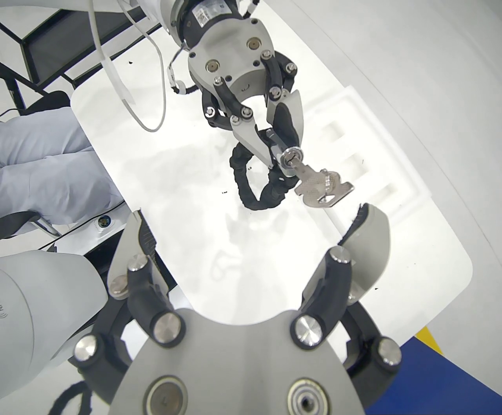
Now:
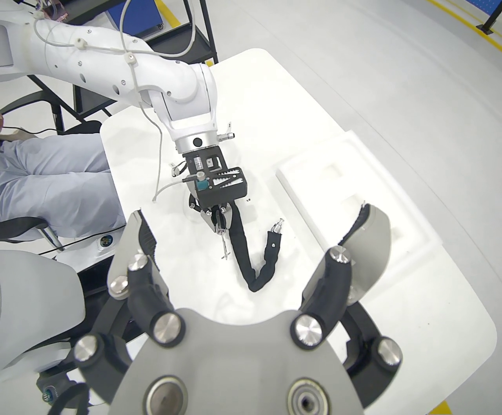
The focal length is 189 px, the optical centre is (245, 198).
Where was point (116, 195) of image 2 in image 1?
[106, 175]
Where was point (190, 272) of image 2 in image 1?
[202, 244]
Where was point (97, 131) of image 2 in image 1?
[67, 104]
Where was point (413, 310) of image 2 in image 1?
[402, 253]
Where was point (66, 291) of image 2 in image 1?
[85, 279]
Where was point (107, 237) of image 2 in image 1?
[104, 217]
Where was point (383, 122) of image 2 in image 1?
[372, 65]
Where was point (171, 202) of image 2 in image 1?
[170, 179]
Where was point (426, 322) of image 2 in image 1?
[413, 263]
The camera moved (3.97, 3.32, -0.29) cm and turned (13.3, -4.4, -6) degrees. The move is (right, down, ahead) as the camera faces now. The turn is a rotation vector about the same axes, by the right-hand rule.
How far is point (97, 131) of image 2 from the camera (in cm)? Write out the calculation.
Match in image 1: (67, 104)
Lens distortion: too large to triangulate
Depth by eye: about 77.0 cm
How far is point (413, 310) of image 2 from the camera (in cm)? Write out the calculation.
Match in image 1: (402, 253)
Lens distortion: too large to triangulate
Depth by eye: about 35.0 cm
